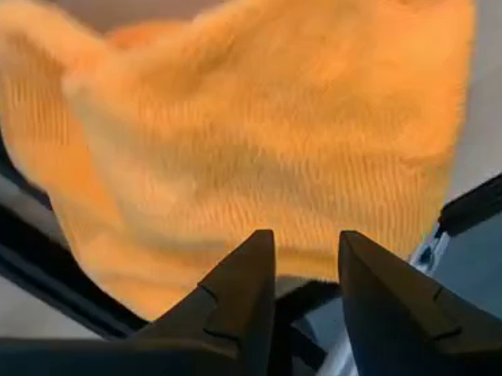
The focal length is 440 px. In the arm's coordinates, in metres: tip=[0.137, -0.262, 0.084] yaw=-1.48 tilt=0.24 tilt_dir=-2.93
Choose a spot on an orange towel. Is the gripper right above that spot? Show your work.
Orange towel: at (263, 115)
Where the gripper would land: (302, 188)
Offset right in the picture ~ -0.011 m
Offset up in the picture ~ 0.022 m
Picture right, in the arm's axes = (cos(yaw), sin(yaw)) = (cos(-1.48), sin(-1.48)) = (0.091, -0.996)
Picture up, in the arm's axes = (-sin(yaw), cos(yaw)) = (0.996, 0.091)
Move = offset right * picture right + offset up * picture up = -0.011 * (0.091, -0.996) + 0.022 * (0.996, 0.091) = (0.021, 0.013) m
New position = tip + move = (0.137, -0.262) + (0.021, 0.013) = (0.158, -0.249) m
Length of the move = sqrt(0.021**2 + 0.013**2) = 0.025 m
Lined up (within 0.02 m)? 0.025 >= 0.02, so no
